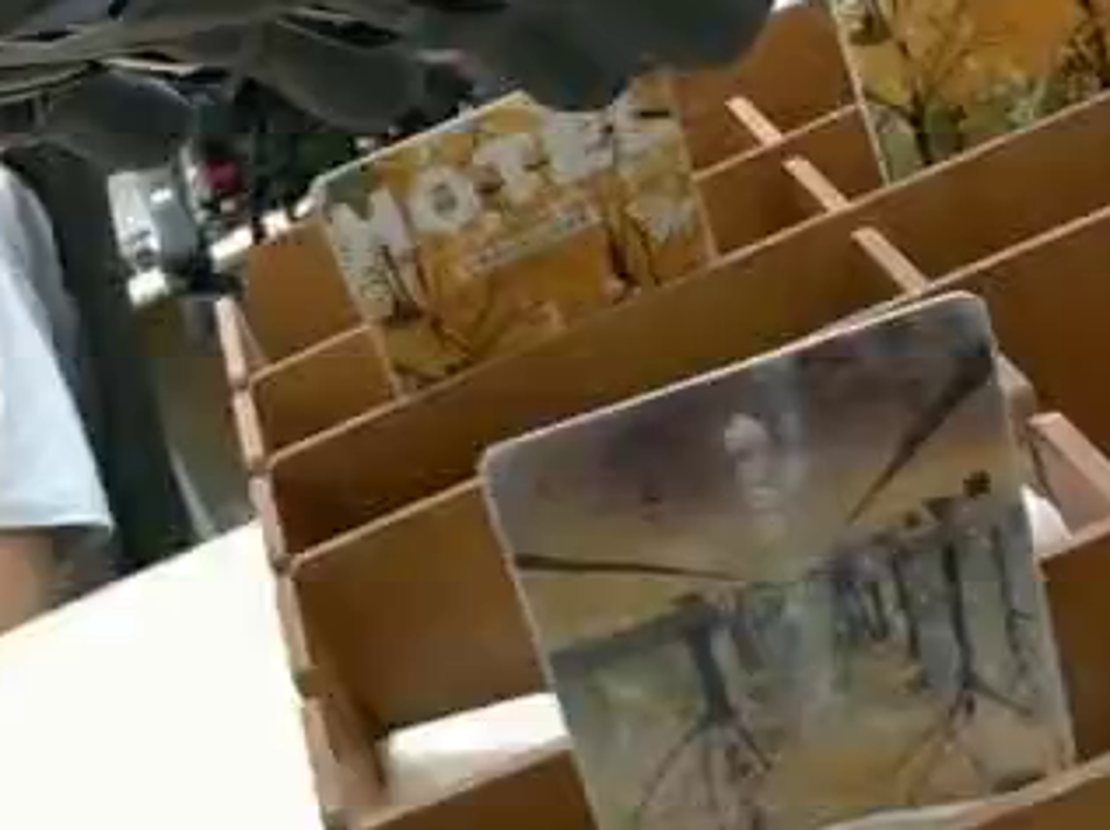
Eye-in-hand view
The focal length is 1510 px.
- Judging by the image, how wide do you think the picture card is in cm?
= 5
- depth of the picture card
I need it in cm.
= 15
